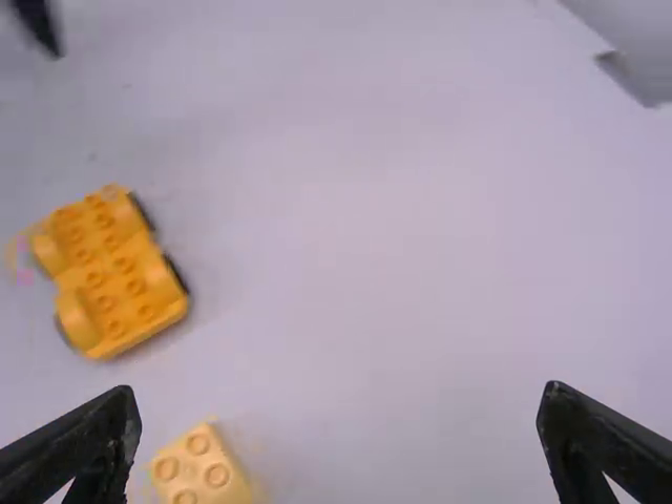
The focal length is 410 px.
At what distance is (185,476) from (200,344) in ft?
0.220

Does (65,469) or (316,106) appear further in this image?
(316,106)

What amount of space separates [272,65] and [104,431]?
1.009 feet

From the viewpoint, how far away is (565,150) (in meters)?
0.304

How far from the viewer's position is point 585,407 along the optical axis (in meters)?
0.078

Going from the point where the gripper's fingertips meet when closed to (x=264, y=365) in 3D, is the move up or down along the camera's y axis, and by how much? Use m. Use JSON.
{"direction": "down", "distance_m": 0.024}

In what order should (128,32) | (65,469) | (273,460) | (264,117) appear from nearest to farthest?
(65,469)
(273,460)
(264,117)
(128,32)

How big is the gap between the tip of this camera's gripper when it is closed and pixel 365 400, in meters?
0.130

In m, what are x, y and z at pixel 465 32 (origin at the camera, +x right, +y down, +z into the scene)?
(0.113, -0.198, 0.359)

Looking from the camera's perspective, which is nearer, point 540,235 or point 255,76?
point 540,235

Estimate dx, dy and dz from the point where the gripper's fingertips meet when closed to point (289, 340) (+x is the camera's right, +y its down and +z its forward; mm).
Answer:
(-27, 12, 135)

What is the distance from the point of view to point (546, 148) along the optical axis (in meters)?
0.303

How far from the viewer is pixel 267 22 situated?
349mm

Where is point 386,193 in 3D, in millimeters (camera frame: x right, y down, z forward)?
(33, -42, 277)

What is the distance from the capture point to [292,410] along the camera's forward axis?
0.213m

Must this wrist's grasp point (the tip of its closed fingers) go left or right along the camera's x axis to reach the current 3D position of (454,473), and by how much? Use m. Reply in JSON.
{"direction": "right", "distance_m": 0.058}

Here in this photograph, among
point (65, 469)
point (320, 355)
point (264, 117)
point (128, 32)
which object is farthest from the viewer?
point (128, 32)

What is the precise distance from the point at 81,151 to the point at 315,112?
0.541 feet

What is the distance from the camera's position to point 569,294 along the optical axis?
25.1 cm

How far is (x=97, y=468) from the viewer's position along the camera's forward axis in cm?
8.2

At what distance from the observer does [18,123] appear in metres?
0.286

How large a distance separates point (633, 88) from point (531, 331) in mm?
250

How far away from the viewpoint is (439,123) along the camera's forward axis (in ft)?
1.012

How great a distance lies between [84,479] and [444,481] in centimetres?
17.3

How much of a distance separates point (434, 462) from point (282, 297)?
11.8 centimetres

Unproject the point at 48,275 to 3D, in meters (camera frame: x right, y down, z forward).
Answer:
(-0.152, 0.010, 0.215)

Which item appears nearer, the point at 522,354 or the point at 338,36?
the point at 522,354
